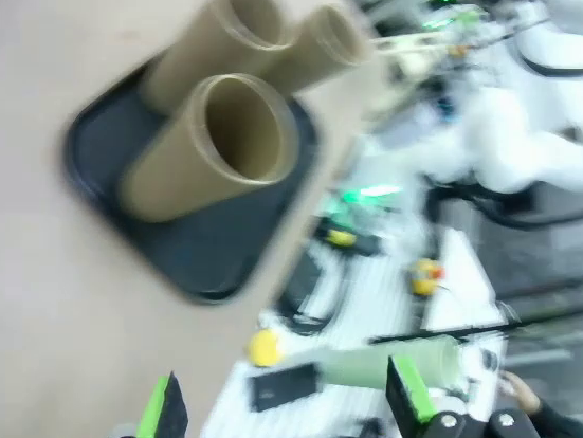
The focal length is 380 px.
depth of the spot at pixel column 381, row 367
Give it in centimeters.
58.7 cm
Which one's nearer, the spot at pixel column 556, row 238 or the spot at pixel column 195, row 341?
the spot at pixel column 195, row 341
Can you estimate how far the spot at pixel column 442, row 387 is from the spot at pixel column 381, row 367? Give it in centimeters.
10.8 cm
